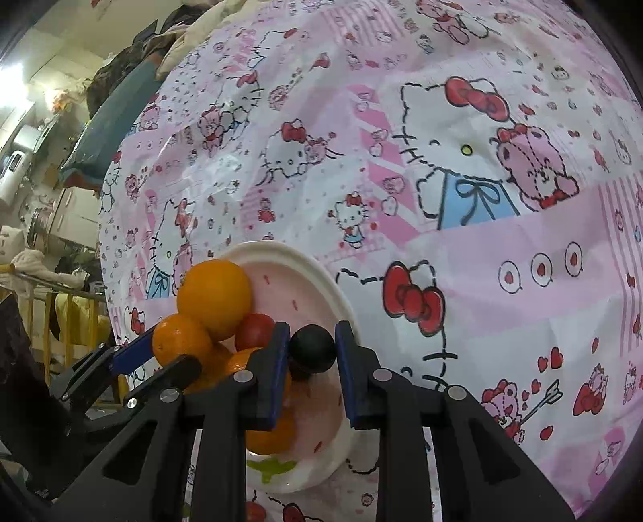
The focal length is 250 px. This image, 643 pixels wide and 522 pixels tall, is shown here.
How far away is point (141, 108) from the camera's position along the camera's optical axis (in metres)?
0.398

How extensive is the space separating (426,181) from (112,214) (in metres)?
0.485

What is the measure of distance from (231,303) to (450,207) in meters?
0.158

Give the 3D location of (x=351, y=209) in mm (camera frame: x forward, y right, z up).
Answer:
(165, 27, 40)

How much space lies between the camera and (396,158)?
0.506ft

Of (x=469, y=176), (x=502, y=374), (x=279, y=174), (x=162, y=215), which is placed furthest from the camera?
(x=162, y=215)

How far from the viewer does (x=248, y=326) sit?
0.574 ft

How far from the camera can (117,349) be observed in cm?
13.2

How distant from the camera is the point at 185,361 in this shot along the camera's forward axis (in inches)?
4.67

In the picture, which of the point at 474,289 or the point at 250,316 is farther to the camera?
the point at 250,316

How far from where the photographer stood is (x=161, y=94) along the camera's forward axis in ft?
1.098

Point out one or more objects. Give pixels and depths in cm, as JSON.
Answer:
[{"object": "red fruit", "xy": [255, 331], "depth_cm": 17.2}, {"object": "small dark round fruit", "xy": [312, 349], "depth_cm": 11.2}]

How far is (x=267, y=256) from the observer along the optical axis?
7.06 inches

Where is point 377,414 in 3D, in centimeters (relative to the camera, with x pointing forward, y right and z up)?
(6.4, 2.0, -4.5)

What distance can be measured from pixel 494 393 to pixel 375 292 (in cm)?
9.3

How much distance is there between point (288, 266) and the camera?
0.555ft

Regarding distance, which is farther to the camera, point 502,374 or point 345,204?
point 345,204

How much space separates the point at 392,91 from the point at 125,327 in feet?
1.463
